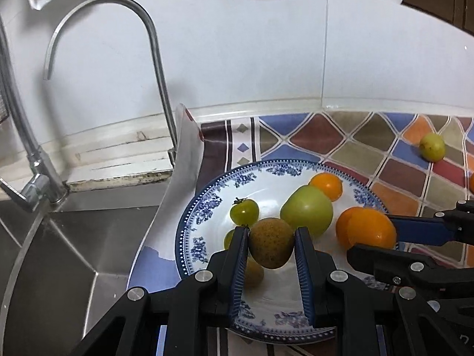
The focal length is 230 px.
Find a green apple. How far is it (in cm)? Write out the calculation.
Position in the image: (307, 207)
Endpoints: (291, 195), (327, 228)
Apparent size = √((327 - 291)² + (228 - 195)²) = 49 px
Physical size ≈ 4.4 cm
Depth = focal length · physical size / apparent size = 230 · 4.4 / 49 = 20.7 cm
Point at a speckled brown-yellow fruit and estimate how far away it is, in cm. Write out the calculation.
Position in the image: (270, 235)
Endpoints: (271, 217), (271, 268)
Apparent size = 268 - 217 = 51 px
Physical size ≈ 2.7 cm
Depth = focal length · physical size / apparent size = 230 · 2.7 / 51 = 12.2 cm
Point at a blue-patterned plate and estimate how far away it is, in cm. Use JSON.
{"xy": [272, 314], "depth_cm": 15.0}
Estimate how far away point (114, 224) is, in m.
0.252
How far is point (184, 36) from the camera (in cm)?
26.0
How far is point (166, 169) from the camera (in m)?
0.315
